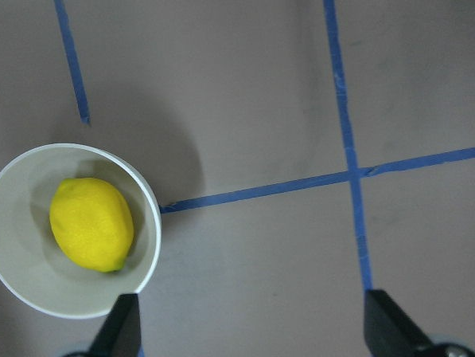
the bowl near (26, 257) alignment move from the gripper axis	7.5 inches to the left and 1.8 inches down.
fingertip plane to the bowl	6.8 inches.
